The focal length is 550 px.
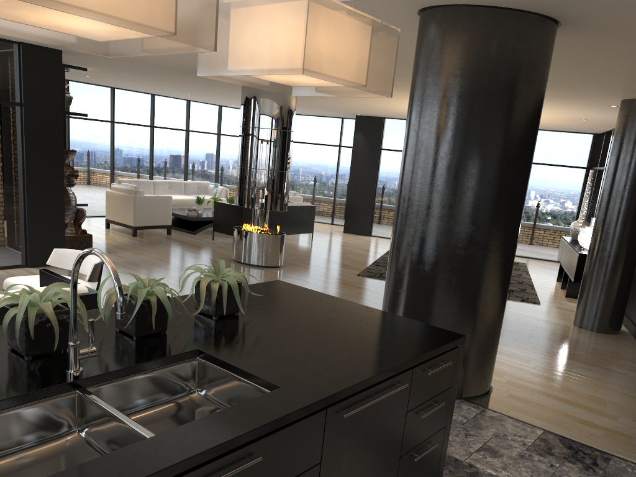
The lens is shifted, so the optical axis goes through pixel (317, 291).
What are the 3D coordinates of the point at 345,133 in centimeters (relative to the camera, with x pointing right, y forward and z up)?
(69, 1405, 404)

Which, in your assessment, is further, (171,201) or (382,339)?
(171,201)

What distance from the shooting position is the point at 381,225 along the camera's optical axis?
13049 mm

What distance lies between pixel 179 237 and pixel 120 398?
898cm

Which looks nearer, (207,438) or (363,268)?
(207,438)

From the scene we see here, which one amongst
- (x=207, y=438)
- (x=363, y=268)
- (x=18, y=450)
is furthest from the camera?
(x=363, y=268)

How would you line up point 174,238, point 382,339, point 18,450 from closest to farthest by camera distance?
point 18,450 < point 382,339 < point 174,238

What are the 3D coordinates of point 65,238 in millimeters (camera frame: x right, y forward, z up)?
(-3633, 7890, 752)

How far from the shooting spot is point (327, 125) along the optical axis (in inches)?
557

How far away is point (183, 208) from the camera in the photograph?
1204cm

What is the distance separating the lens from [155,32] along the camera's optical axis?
1.36 meters

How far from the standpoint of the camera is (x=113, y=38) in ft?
5.34

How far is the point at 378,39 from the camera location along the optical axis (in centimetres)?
204

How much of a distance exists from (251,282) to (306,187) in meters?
7.65

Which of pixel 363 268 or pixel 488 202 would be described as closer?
pixel 488 202

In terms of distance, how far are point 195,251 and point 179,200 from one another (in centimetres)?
361

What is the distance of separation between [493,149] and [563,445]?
1.88 meters

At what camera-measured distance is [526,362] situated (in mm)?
5428

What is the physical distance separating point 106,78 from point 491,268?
875 centimetres

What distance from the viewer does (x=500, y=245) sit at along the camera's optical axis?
3648 mm

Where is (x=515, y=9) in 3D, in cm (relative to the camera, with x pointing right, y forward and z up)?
(117, 324, 166)

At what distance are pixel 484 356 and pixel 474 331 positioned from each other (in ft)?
0.74

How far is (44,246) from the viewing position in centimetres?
722
